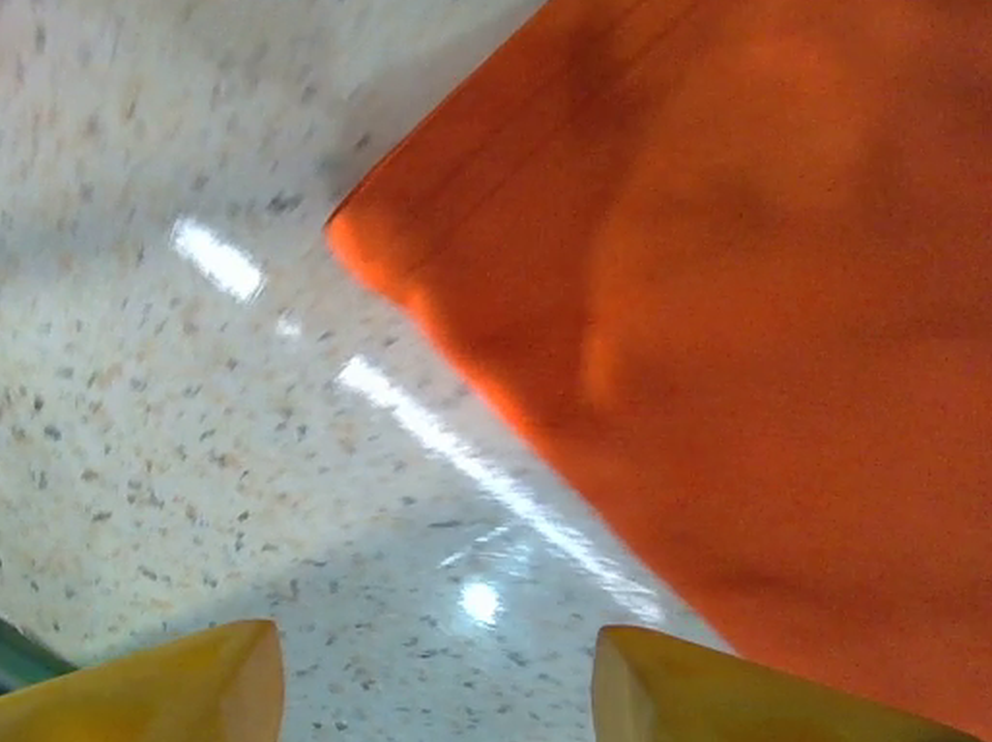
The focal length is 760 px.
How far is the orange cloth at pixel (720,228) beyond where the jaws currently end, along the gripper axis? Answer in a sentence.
I'd say 6.6 cm.

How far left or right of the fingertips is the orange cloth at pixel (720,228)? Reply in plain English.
5.0 cm right to line up with the orange cloth at pixel (720,228).

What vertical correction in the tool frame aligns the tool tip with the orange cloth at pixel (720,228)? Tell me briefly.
Estimate: 3.7 cm up.

